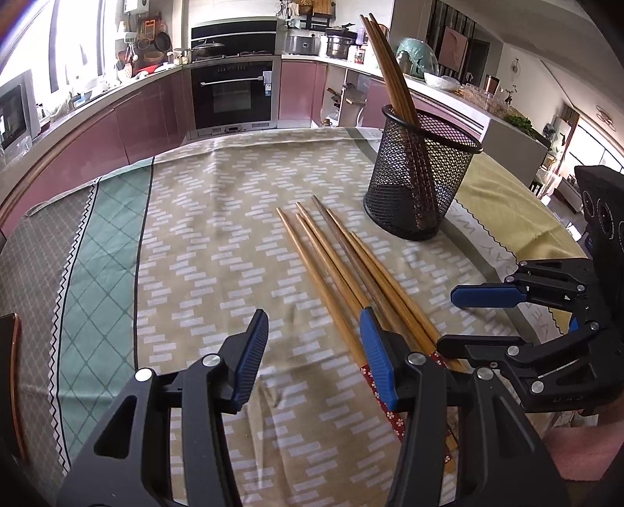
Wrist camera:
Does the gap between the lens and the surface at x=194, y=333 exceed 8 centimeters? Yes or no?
yes
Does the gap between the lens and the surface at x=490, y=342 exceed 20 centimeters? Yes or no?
no
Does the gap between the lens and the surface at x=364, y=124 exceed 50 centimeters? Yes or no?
yes
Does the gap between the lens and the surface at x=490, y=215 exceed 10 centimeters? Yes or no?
yes
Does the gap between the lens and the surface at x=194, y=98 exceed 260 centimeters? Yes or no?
no
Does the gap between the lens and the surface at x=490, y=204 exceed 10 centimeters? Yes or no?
yes
